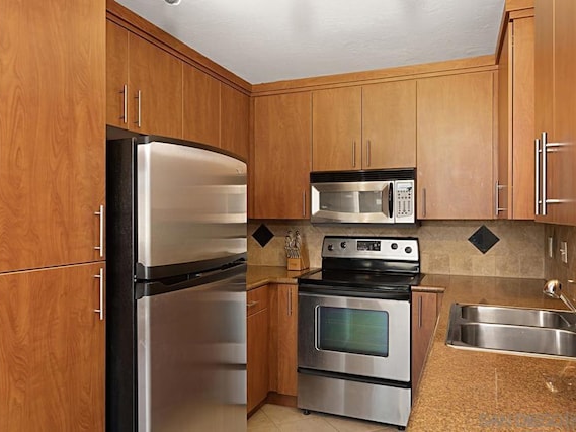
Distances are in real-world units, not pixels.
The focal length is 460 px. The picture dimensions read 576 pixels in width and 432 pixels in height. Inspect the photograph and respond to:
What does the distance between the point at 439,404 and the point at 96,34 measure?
1.61 m

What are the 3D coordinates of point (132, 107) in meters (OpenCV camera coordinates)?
(-0.74, -0.51, 2.18)

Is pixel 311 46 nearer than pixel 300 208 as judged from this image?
Yes

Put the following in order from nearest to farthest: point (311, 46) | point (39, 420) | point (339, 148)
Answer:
point (39, 420)
point (311, 46)
point (339, 148)

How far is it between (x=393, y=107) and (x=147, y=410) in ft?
7.63

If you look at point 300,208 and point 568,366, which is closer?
point 568,366

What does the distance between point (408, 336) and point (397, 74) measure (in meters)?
1.66

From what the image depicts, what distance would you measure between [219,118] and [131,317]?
166cm

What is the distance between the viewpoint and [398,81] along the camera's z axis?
304 centimetres

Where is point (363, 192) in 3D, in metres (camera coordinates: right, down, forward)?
(0.51, -0.16, 3.10)

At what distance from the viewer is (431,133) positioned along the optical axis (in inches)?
117

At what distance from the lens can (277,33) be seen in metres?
2.41

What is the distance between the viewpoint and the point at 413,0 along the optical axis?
2.02m

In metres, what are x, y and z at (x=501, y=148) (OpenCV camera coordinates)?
(1.18, -0.37, 2.55)

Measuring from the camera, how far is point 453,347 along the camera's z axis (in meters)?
1.49

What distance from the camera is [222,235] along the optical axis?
6.75 feet

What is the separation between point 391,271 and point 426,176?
735 millimetres

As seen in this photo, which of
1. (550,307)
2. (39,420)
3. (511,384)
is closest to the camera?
(511,384)

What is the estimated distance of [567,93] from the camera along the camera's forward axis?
91cm

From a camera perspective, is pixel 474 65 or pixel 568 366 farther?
pixel 474 65

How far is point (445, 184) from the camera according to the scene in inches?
116

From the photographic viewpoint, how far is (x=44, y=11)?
1.44 m

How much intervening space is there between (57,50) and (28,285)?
756mm
